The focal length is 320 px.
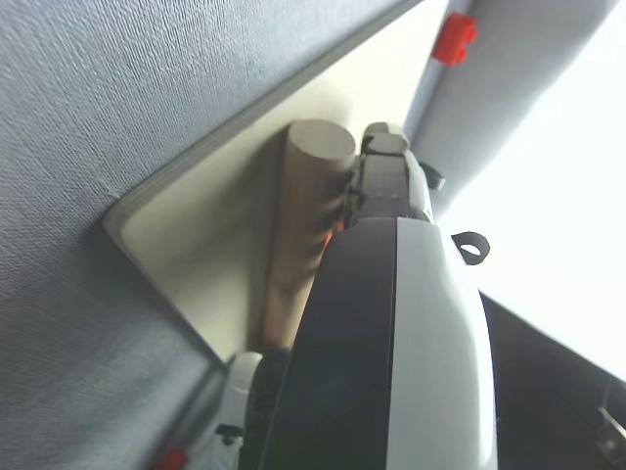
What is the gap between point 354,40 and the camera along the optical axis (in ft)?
0.454
